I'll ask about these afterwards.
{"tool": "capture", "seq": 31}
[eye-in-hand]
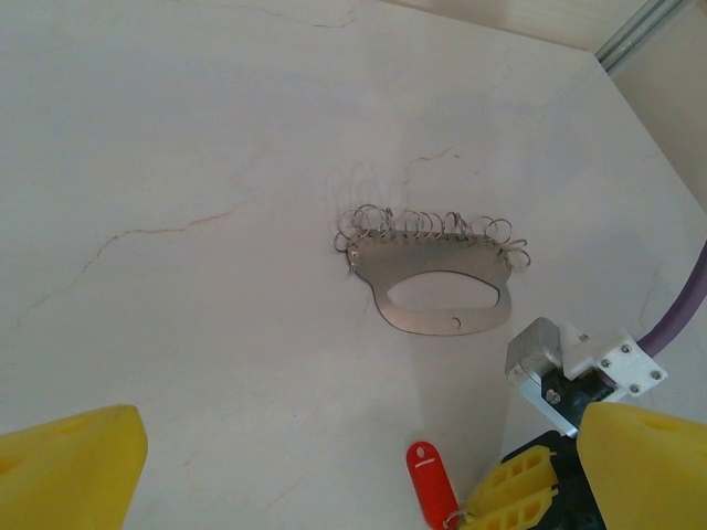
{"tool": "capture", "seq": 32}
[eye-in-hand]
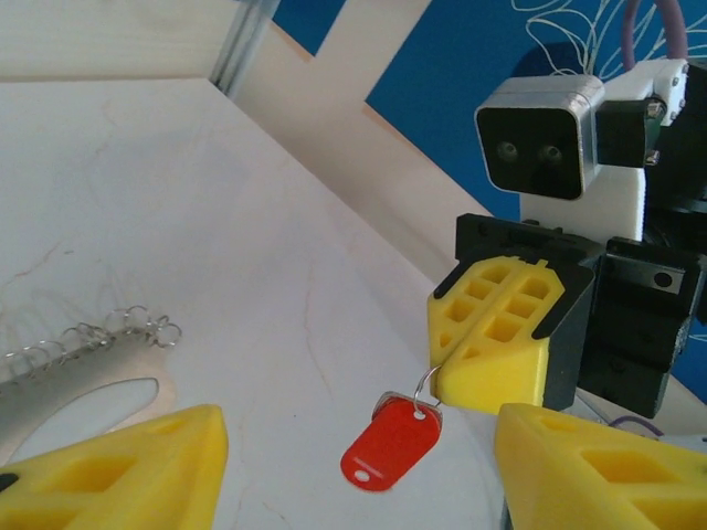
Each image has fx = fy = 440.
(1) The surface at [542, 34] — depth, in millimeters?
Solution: Roughly 572mm.
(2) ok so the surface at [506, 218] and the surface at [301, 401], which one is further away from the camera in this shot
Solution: The surface at [506, 218].
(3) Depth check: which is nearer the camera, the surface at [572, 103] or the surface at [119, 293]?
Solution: The surface at [572, 103].
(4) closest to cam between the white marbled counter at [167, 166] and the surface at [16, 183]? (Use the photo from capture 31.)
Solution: The surface at [16, 183].
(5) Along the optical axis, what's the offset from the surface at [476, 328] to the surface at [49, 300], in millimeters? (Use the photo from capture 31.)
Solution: Roughly -104mm.
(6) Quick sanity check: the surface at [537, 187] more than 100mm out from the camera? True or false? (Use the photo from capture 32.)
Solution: True.
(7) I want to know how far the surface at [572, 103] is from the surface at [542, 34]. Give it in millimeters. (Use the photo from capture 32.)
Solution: Roughly 521mm.
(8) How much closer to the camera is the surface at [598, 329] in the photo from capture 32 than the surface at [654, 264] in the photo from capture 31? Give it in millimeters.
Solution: 280mm.
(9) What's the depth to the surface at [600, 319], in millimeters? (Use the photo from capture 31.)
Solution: Roughly 384mm.
